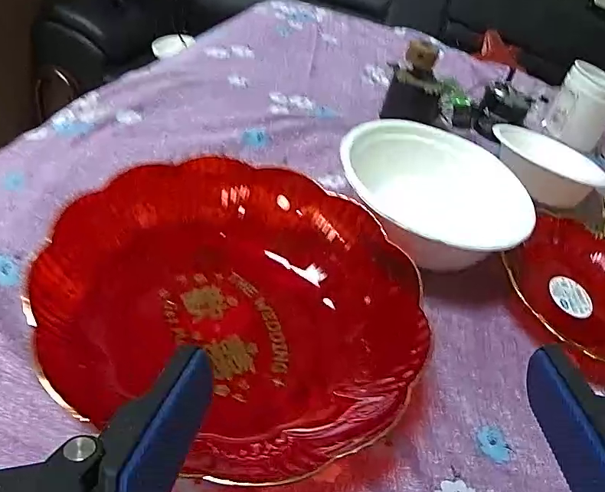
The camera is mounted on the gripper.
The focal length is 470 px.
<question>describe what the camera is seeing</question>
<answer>A gripper is over a table with a purple floral cloth, holding a big red scalloped plate, white bowls, a smaller red dish with a sticker and some small containers behind them.</answer>
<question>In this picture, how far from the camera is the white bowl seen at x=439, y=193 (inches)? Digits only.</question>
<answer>14.9</answer>
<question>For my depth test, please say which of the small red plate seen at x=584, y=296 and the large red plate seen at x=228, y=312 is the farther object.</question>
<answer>small red plate</answer>
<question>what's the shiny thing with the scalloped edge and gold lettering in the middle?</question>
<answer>It's a large red plate.</answer>
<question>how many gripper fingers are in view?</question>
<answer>There are two gripper fingers.</answer>
